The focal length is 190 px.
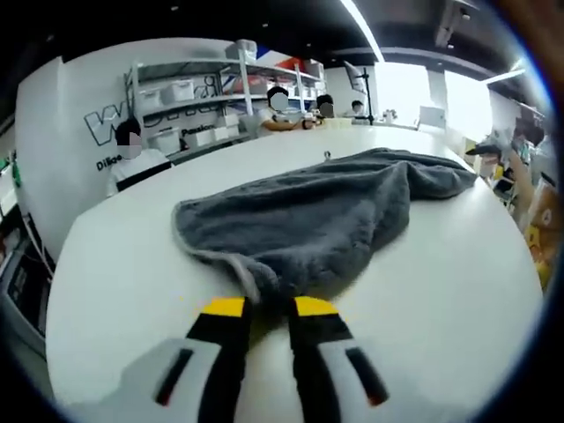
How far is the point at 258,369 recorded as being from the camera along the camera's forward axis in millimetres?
89

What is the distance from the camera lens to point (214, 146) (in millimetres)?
2191

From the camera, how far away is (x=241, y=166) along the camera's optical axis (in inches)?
20.99

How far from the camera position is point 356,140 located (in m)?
0.785

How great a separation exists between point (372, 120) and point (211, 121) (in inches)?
86.97

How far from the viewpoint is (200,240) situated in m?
0.218

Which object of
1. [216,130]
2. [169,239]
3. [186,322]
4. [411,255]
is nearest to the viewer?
[186,322]

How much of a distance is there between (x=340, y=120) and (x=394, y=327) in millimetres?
1685

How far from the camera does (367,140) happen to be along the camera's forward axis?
2.544 ft

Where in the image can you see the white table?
[441,272]

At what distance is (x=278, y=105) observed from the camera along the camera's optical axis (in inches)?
72.59

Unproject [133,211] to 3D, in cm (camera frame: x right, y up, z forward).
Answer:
(-34.8, -0.1, 35.5)

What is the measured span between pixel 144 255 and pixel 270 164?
39.2 centimetres

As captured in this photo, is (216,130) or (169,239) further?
(216,130)

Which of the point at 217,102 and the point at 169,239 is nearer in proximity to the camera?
the point at 169,239

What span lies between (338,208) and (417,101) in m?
6.575

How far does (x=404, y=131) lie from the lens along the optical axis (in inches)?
48.81

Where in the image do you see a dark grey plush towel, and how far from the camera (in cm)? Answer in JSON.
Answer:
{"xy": [307, 215], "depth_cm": 22.4}

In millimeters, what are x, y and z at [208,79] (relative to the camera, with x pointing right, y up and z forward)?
(-1080, 2094, 2262)
